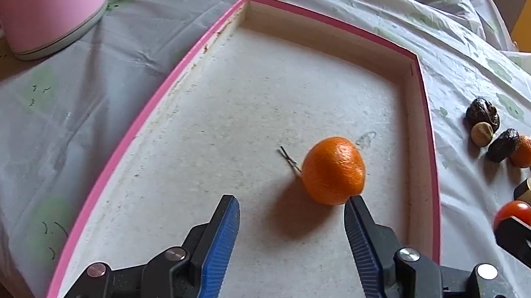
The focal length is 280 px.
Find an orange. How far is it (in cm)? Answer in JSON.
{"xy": [333, 168], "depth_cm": 14.5}
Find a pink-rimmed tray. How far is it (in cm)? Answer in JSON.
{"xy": [278, 73], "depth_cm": 23.0}
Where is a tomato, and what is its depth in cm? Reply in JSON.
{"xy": [517, 208], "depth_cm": 12.1}
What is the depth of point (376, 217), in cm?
17.0
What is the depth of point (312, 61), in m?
0.251
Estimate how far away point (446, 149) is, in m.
0.230
